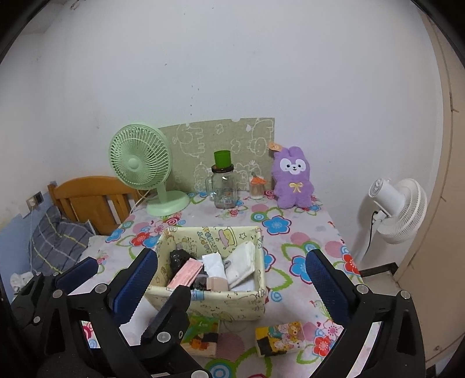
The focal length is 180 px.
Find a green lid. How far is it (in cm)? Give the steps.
Pixel: (221, 156)
Edge pixels: (221, 150), (223, 168)
Size in pixels = √((223 − 221)² + (168 − 150)²) = 18 px
Real size ≈ 5.5 cm
Depth = focal length × real size / size in pixels = 180 × 5.5 / 18 = 55.0 cm
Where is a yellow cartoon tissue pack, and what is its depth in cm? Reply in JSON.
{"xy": [281, 339], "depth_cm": 20.0}
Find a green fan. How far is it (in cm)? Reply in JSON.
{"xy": [139, 154], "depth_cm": 44.5}
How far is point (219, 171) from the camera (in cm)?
54.4
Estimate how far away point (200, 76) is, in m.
0.528
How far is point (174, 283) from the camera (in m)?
0.293
